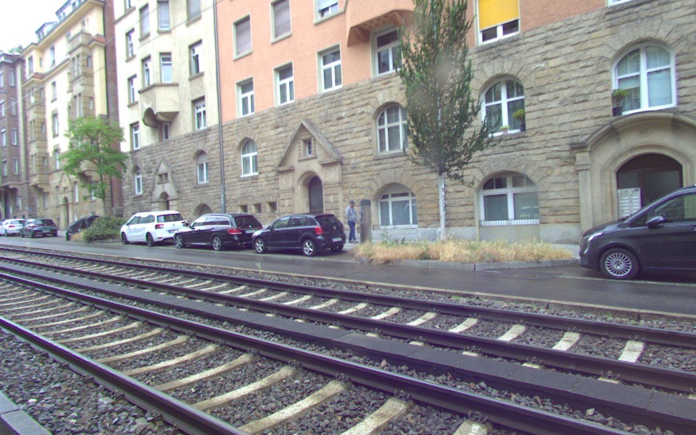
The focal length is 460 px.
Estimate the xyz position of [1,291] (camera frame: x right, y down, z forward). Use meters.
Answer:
(-7.99, 1.66, 10.38)

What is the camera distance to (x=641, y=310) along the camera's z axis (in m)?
9.20

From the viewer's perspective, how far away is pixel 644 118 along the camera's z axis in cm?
1310

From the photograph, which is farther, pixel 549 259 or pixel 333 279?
pixel 549 259

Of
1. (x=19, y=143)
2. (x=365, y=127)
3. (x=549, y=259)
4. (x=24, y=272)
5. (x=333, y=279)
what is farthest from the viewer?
(x=19, y=143)

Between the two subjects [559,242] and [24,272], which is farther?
[559,242]

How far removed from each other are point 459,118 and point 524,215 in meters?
4.35

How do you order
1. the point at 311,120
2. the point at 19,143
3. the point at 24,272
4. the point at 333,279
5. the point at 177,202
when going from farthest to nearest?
the point at 19,143 → the point at 177,202 → the point at 311,120 → the point at 24,272 → the point at 333,279

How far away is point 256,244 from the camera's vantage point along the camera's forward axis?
56.2ft

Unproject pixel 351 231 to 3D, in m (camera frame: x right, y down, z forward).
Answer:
(0.13, 0.56, 18.38)

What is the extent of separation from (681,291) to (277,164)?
17.7m

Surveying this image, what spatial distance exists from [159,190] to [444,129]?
23.0m

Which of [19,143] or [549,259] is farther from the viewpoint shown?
[19,143]

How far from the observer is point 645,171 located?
44.8 feet

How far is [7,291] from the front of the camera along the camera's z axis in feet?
33.5

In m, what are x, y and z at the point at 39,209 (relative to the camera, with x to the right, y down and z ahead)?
(-31.73, -0.78, 46.35)

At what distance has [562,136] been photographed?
14.6m

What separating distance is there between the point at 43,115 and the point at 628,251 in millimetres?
51071

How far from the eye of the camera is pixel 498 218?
54.3 feet

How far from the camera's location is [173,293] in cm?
906

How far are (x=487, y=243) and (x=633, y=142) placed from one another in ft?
16.4

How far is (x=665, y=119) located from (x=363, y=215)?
30.9 ft

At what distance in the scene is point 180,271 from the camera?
1178cm
